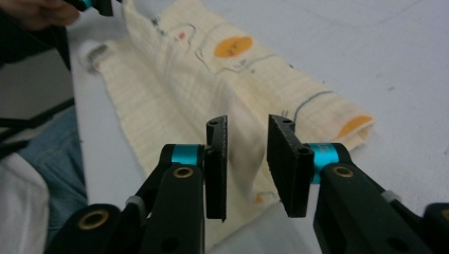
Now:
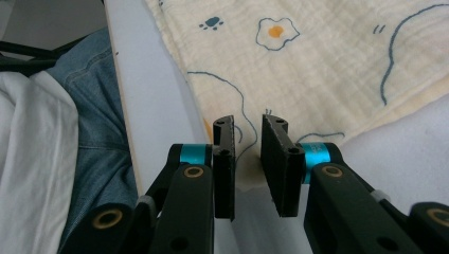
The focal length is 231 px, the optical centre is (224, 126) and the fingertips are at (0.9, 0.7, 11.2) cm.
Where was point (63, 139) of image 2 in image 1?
[31, 224]
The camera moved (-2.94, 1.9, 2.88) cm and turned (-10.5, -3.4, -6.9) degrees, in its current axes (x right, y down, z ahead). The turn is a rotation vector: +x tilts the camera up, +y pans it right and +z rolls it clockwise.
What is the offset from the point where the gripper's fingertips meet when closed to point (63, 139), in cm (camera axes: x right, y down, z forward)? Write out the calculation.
Match in image 1: (31, 224)
Lens distortion: small
Without the rotation = (31, 224) rotated by (10.5, 3.4, 6.9) degrees = (55, 154)
Shift in y = 154 - 139 = 15 px
Pixels from centre = 154 - 126 = 28 px
Depth = (focal length * move down - pixels from centre * move ahead) / shift = (231 * 1.9 - 28 * 2.88) / 15 = (438.9 - 80.64) / 15 = 358.26 / 15 = 23.9 cm
Right of the camera ~ -16.9 cm
Down from the camera ~ 1.3 cm
Offset = (right, down, depth) - fingertips = (-16.9, 1.3, 23.9) - (0.9, 0.7, 11.2) = (-17.8, 0.6, 12.7) cm
Is that point where the fingertips would close? no
